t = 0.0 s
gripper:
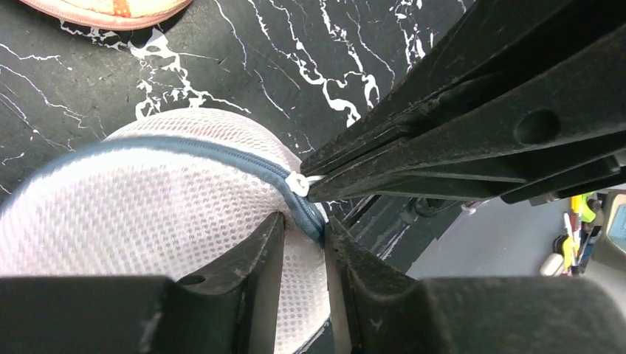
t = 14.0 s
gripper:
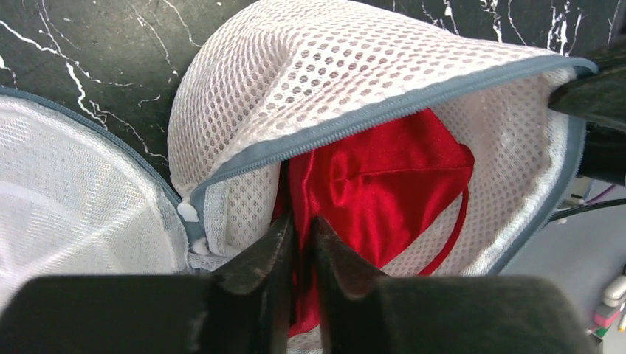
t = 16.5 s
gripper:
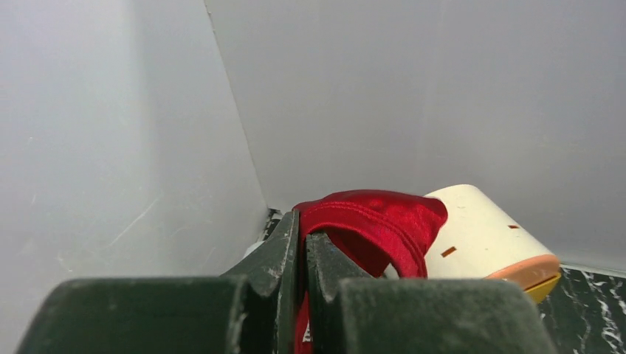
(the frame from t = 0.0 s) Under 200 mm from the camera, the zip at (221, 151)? yes
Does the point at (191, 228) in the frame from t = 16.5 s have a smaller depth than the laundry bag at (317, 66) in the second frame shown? no
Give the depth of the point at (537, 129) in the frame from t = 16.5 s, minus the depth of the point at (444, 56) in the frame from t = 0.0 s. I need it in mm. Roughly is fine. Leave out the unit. 434
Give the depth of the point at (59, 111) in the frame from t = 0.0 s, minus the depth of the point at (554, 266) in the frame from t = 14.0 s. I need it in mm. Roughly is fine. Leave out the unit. -262
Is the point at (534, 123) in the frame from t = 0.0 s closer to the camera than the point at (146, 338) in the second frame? no
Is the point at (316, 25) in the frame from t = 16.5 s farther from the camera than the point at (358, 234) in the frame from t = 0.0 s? yes
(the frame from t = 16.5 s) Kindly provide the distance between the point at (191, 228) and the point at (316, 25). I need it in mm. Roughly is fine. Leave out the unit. 421
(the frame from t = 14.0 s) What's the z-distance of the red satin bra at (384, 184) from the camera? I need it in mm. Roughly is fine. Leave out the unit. 178
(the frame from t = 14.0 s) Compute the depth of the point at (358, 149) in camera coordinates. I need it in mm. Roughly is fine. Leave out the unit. 178
